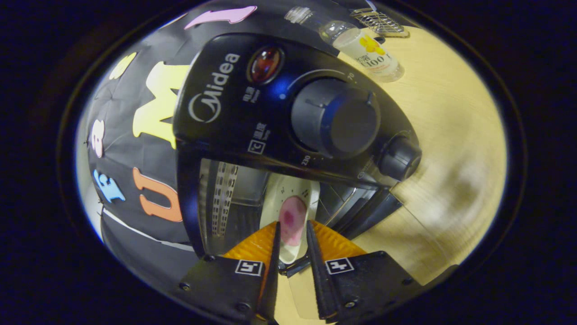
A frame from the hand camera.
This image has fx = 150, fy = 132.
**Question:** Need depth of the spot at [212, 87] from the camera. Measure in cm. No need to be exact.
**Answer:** 4 centimeters.

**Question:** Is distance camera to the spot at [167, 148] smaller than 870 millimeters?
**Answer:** Yes.

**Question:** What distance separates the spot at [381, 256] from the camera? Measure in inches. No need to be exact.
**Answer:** 2 inches.

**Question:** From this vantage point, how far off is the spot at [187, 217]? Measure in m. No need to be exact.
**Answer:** 0.08 meters.

